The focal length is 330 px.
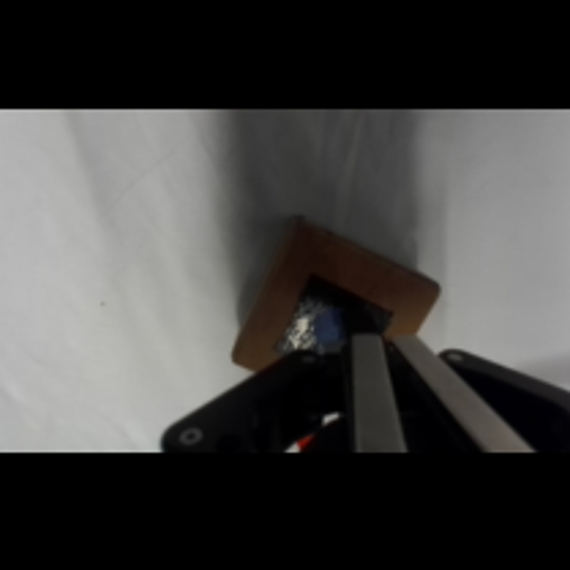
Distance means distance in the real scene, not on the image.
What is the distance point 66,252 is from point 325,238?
0.537 ft

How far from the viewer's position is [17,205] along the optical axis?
0.204 metres

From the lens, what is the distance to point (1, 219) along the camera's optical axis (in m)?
0.206

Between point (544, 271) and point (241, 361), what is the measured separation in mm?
203

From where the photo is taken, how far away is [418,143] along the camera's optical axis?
0.193 m

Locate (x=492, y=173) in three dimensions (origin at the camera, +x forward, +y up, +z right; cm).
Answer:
(19.7, 6.8, 12.6)

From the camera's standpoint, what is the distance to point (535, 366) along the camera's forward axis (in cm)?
23.0

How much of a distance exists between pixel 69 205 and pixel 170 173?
6.6 centimetres

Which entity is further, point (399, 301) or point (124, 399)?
point (124, 399)

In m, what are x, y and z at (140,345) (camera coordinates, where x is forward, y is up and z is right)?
(0.227, -0.041, -0.098)

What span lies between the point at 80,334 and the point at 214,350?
0.295ft

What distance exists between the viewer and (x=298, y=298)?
17.9 cm

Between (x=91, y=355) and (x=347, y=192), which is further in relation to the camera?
(x=91, y=355)

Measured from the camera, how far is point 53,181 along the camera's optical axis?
0.200m

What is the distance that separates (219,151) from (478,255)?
175 mm

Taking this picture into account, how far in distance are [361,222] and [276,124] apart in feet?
0.252

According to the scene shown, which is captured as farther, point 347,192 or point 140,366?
point 140,366

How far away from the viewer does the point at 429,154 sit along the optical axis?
19.5cm

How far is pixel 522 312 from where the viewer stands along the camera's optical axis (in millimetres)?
220

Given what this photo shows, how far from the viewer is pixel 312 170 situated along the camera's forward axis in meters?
0.197

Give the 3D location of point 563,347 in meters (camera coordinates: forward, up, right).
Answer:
(0.226, -0.044, 0.195)

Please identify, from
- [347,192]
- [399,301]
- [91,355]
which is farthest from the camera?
[91,355]

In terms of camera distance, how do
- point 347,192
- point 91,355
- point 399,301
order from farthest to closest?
point 91,355 > point 347,192 > point 399,301
